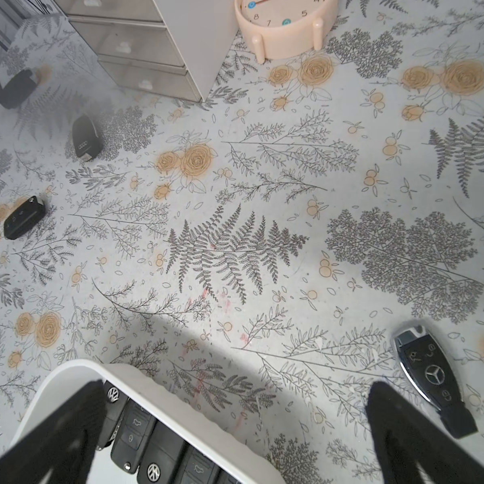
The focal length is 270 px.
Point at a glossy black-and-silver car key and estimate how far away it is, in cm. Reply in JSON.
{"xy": [160, 461], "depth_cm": 24.0}
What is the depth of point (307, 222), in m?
0.277
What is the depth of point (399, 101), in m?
0.283
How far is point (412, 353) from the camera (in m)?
0.213
